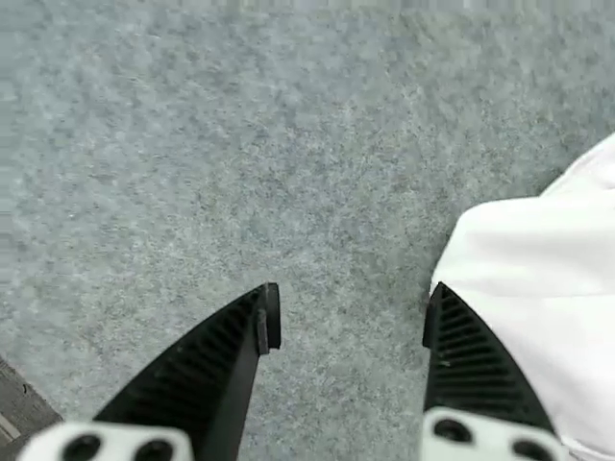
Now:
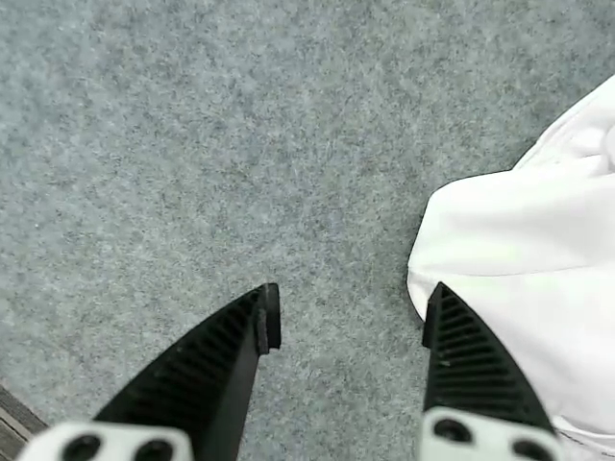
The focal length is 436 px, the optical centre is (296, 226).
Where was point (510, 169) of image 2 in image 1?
[536, 195]
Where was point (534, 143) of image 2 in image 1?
[561, 173]
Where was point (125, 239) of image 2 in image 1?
[157, 236]
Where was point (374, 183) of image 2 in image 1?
[404, 200]
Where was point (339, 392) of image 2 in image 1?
[352, 400]
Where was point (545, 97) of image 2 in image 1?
[575, 130]
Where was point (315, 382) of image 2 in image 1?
[329, 389]
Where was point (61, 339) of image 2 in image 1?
[83, 330]
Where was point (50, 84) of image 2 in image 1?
[101, 79]
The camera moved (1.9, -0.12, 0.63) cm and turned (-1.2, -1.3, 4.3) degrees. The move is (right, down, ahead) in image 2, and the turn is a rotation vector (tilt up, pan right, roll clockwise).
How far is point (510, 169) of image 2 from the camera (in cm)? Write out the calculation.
In image 1: (536, 195)
Lens distortion: small
Corrected for the turn = (536, 195) rotated by (1.2, 1.3, -4.3) degrees = (546, 167)
Parallax in x = 546 - 510 = 36 px
Pixels from centre = 546 - 296 = 250 px
Depth = (focal length · move right - pixels from centre · move ahead) / parallax = (436 · 1.9 - 250 · 0.63) / 36 = (828.4 - 157.5) / 36 = 670.9 / 36 = 18.6 cm
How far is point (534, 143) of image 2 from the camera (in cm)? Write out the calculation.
In image 1: (561, 173)
Lens distortion: small
Corrected for the turn = (561, 173) rotated by (1.2, 1.3, -4.3) degrees = (570, 142)
Parallax in x = 570 - 534 = 36 px
Pixels from centre = 570 - 296 = 274 px
Depth = (focal length · move right - pixels from centre · move ahead) / parallax = (436 · 1.9 - 274 · 0.63) / 36 = (828.4 - 172.62) / 36 = 655.78 / 36 = 18.2 cm
